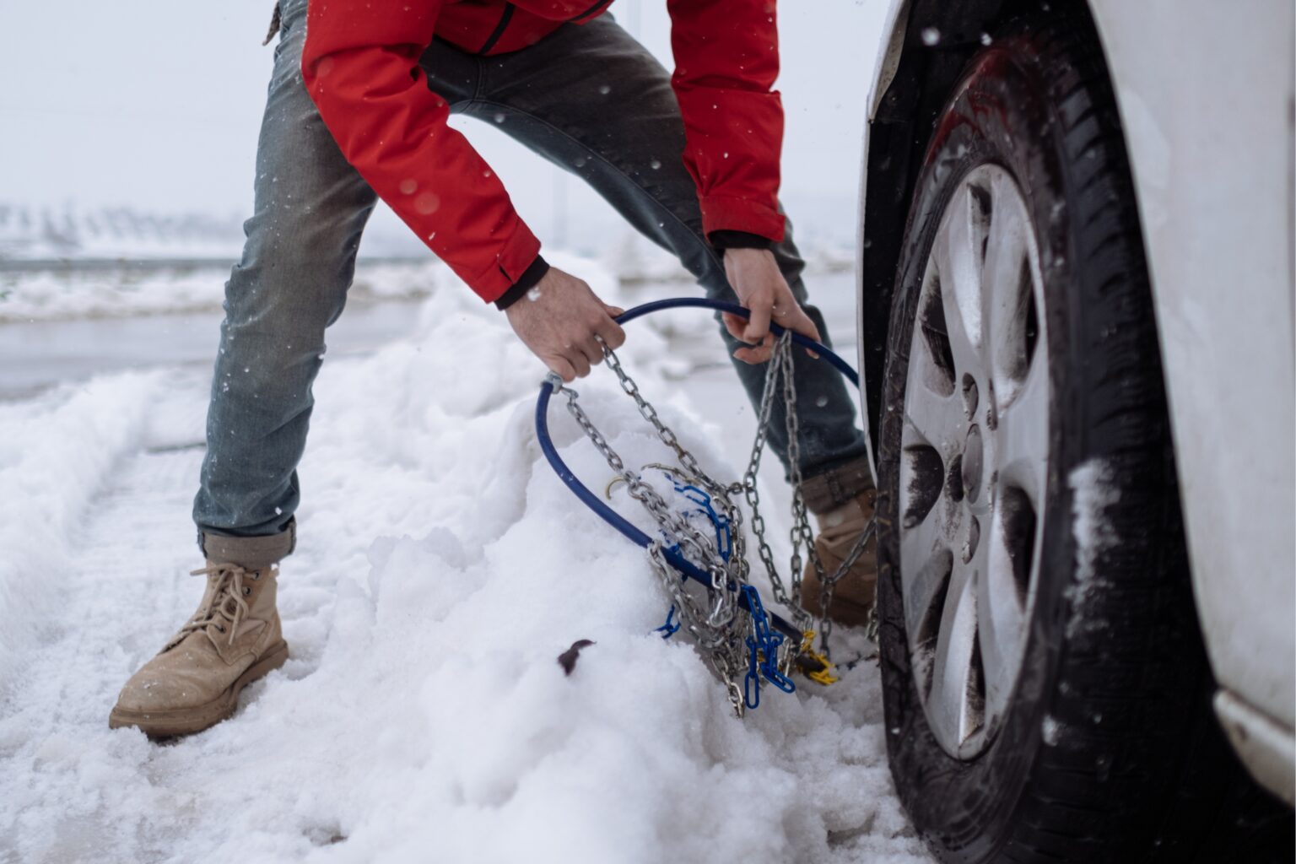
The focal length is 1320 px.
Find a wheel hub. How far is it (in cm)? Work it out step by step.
Location: (972, 460)
Opposite edges: (962, 755), (988, 164)
Apparent span = √((988 - 962)² + (755 - 164)²) = 592 px
Real span ≈ 47.5 cm
Depth = focal length · real span / apparent span = 1320 · 47.5 / 592 = 105.9 cm
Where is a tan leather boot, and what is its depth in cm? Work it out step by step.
Location: (207, 657)
Opposite edges: (144, 732), (278, 568)
Apparent span = √((278 - 144)² + (732 - 568)²) = 212 px
Real span ≈ 23.8 cm
Depth = focal length · real span / apparent span = 1320 · 23.8 / 212 = 148.2 cm
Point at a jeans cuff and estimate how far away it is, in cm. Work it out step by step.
Location: (249, 548)
Opposite edges: (202, 551), (295, 546)
Apparent span = √((295 - 202)² + (551 - 546)²) = 93 px
Real span ≈ 11.0 cm
Depth = focal length · real span / apparent span = 1320 · 11.0 / 93 = 156.1 cm
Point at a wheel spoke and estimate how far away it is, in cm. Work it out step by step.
Location: (1005, 288)
Opposite edges: (1005, 176), (1005, 391)
Apparent span = 391 - 176 = 215 px
Real span ≈ 16.3 cm
Depth = focal length · real span / apparent span = 1320 · 16.3 / 215 = 100.1 cm
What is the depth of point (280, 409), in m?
1.506
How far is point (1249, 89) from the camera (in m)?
0.765
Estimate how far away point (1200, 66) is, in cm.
78.8
